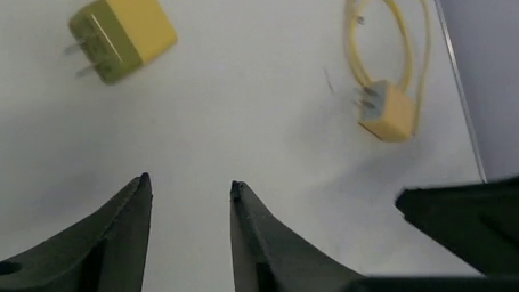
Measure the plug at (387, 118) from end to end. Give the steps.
Actual size: about 5.4 cm
Opposite edges: (387, 81), (387, 140)
Apparent size = 140 - 81 = 59 px
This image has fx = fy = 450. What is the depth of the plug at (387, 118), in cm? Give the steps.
Depth = focal length * actual size / apparent size = 450 * 5.4 / 59 = 41.2 cm
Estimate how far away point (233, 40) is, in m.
0.316
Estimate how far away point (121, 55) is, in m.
0.229
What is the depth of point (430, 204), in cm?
23.0
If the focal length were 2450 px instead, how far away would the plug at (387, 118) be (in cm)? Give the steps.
Depth = focal length * actual size / apparent size = 2450 * 5.4 / 59 = 224.2 cm
